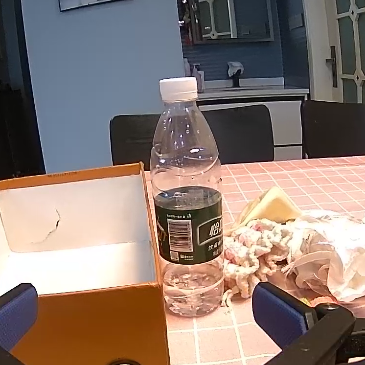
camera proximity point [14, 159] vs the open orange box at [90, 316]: The open orange box at [90, 316].
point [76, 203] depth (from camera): 472mm.
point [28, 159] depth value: 3679mm.
